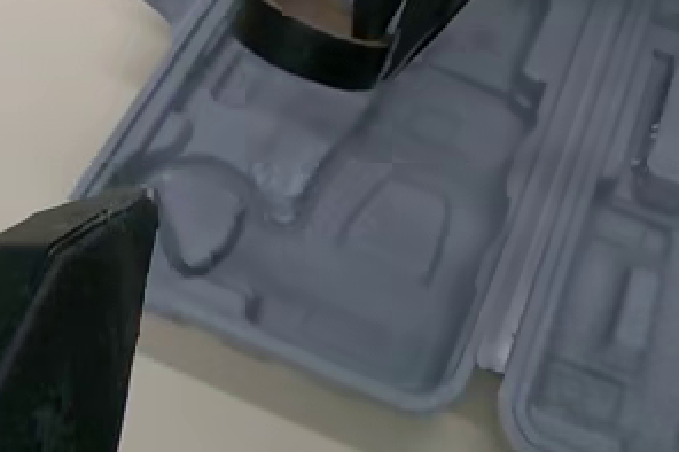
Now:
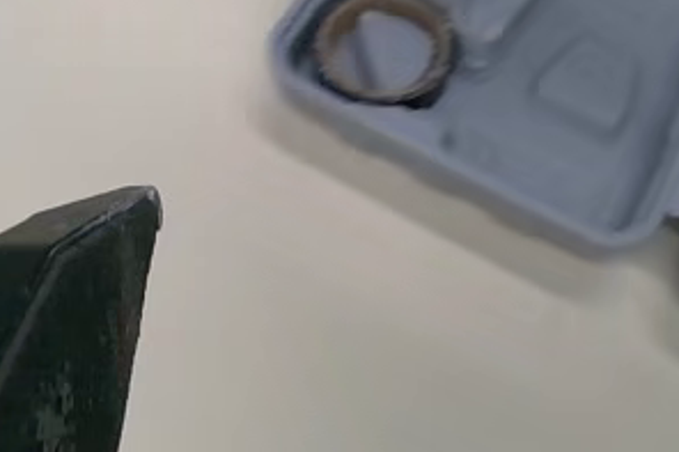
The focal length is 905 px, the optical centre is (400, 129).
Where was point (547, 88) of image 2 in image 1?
[355, 237]
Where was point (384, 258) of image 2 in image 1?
[195, 439]
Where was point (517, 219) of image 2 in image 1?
[329, 383]
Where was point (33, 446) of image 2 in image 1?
on the gripper
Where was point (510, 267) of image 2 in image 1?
[327, 433]
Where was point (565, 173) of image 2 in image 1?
[377, 327]
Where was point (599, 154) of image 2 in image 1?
[412, 303]
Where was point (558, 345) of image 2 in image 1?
out of view
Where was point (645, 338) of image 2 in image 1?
out of view
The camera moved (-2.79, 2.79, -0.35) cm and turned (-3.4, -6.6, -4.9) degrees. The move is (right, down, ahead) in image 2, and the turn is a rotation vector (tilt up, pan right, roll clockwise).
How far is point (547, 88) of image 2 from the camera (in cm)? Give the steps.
In image 1: (355, 237)
Lens distortion: small
With the camera's turn undone = (355, 237) rotated by (3.4, 6.6, 4.9) degrees = (452, 183)
Shift in x = 452 - 547 = -95 px
Pixels from centre = 452 - 400 = 52 px
Depth = (focal length * move right - pixels from centre * move ahead) / shift = (905 * (-2.79) - 52 * (-0.35)) / (-95) = (-2524.95 - (-18.2)) / (-95) = -2506.75 / (-95) = 26.4 cm
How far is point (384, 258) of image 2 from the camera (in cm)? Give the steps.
In image 1: (195, 439)
Lens distortion: small
With the camera's turn undone = (195, 439) rotated by (3.4, 6.6, 4.9) degrees = (282, 361)
Shift in y = 361 - 258 = 103 px
Pixels from centre = 361 - 129 = 232 px
Depth = (focal length * move down - pixels from centre * move ahead) / shift = (905 * 2.79 - 232 * (-0.35)) / 103 = (2524.95 - (-81.2)) / 103 = 2606.15 / 103 = 25.3 cm
